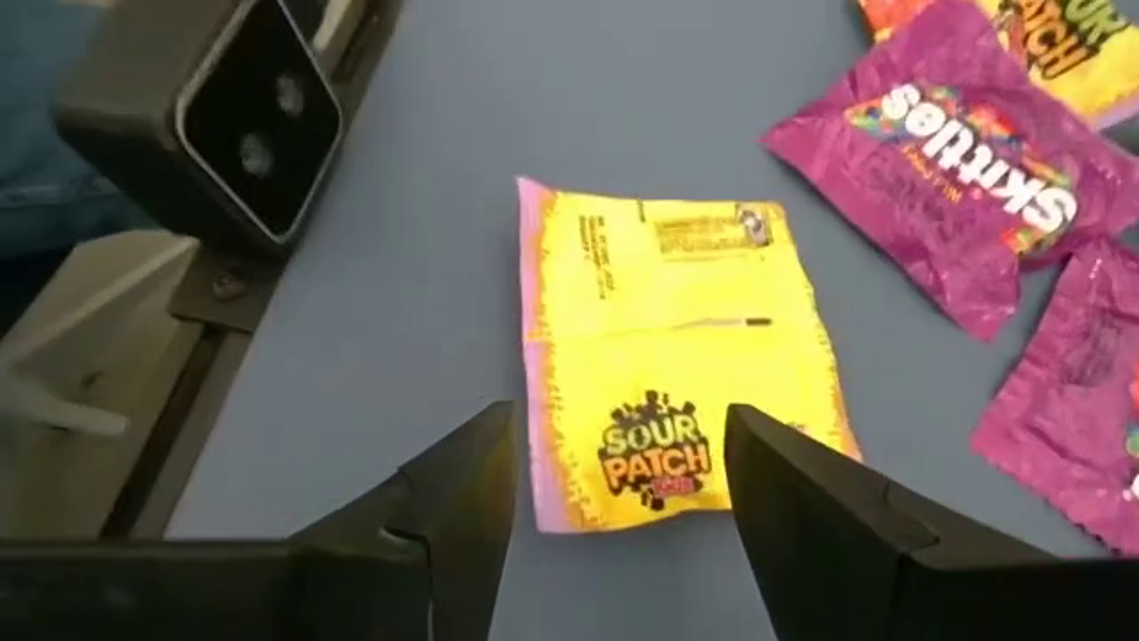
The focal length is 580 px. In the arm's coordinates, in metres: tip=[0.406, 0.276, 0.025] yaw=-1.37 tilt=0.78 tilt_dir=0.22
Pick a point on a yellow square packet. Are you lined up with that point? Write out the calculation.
Yellow square packet: pixel (668, 364)
Where the gripper would land if it went straight down: (625, 438)
Offset right in the picture ≈ 0.009 m
Offset up in the picture ≈ 0.016 m
Picture right, in the arm's axes = (cos(yaw), sin(yaw)) = (cos(-1.37), sin(-1.37)) = (0.199, -0.980)
Picture up, in the arm's axes = (-sin(yaw), cos(yaw)) = (0.980, 0.199)
Move = offset right * picture right + offset up * picture up = 0.009 * (0.199, -0.980) + 0.016 * (0.980, 0.199) = (0.017, -0.006) m
Goal = tip + move = (0.406, 0.276) + (0.017, -0.006) = (0.423, 0.270) m
Length of the move = sqrt(0.017^2 + (-0.006)^2) = 0.018 m
Lined up (within 0.02 m)? 0.018 < 0.02, so yes
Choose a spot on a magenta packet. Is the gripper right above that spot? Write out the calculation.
Magenta packet: pixel (942, 132)
Where the gripper would land if it went straight down: (625, 438)
Offset right in the picture ≈ 0.091 m
Offset up in the picture ≈ 0.085 m
Picture right, in the arm's axes = (cos(yaw), sin(yaw)) = (cos(-1.37), sin(-1.37)) = (0.199, -0.980)
Picture up, in the arm's axes = (-sin(yaw), cos(yaw)) = (0.980, 0.199)
Move = offset right * picture right + offset up * picture up = 0.091 * (0.199, -0.980) + 0.085 * (0.980, 0.199) = (0.101, -0.072) m
Goal = tip + move = (0.406, 0.276) + (0.101, -0.072) = (0.507, 0.204) m
Length of the move = sqrt(0.101^2 + (-0.072)^2) = 0.124 m
Lined up (within 0.02 m)? 0.124 >= 0.02, so no
